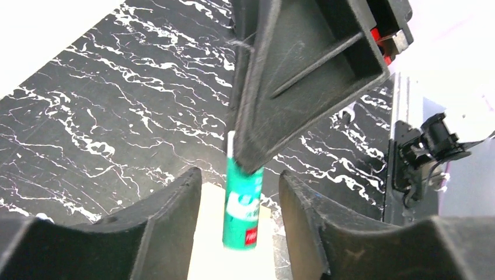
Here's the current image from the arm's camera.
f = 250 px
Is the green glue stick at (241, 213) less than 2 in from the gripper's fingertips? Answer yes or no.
yes

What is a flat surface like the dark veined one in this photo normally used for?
It is normally used for setting things down and working on.

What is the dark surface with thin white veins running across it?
It is a dark marble-patterned tabletop or counter.

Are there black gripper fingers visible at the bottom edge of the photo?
Yes, two black gripper fingers are visible at the bottom edge.

